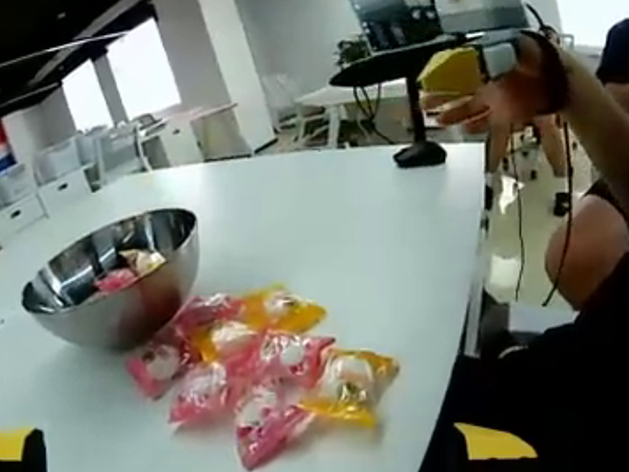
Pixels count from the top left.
- How much more distant than the spot at column 345, row 366 is the spot at column 103, row 115?
- 4913 millimetres
- If I'm looking through this camera, how far away is the spot at column 430, row 68?
- 196 millimetres
- Looking at this photo, what's the depth of the spot at column 188, row 228?
- 366 millimetres
- Next: the spot at column 255, row 407 or the spot at column 317, row 55, which is closer to the camera?
- The spot at column 255, row 407
